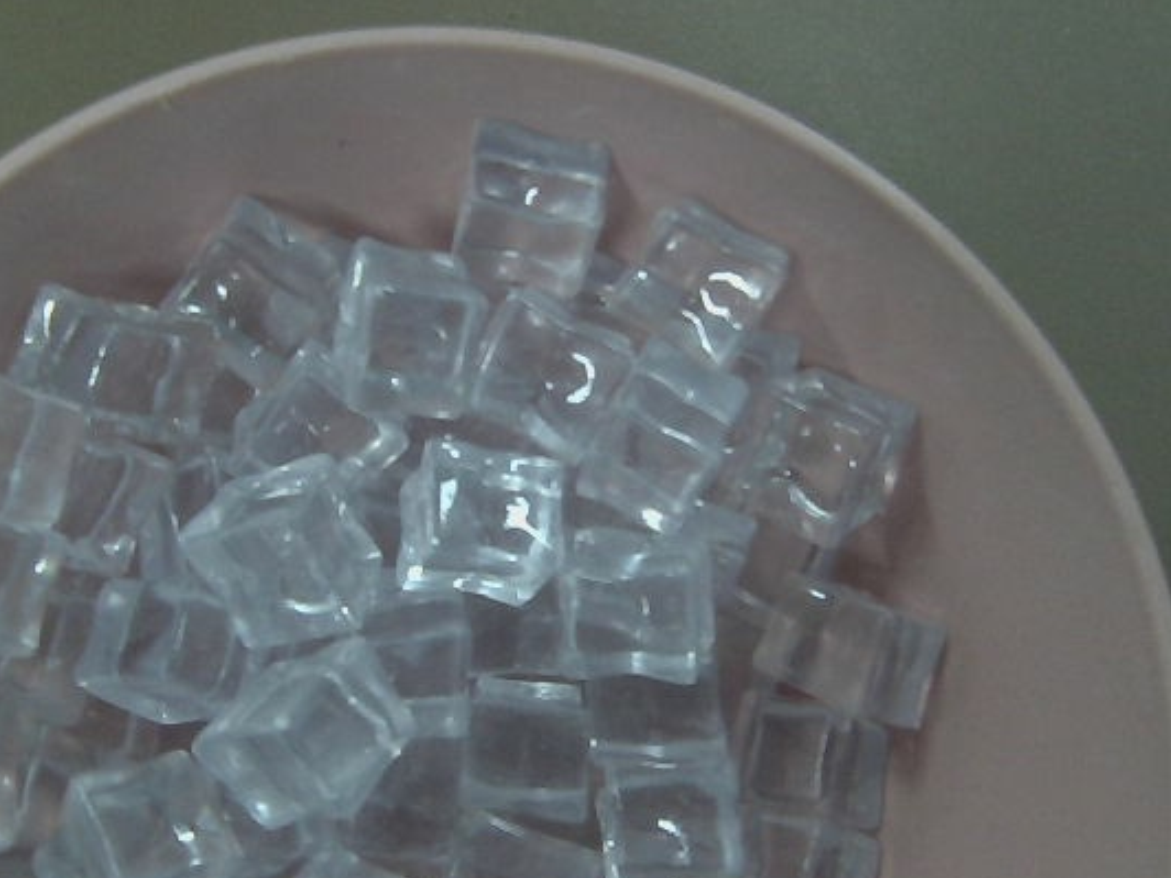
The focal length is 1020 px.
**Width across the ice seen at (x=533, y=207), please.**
~0.9 in

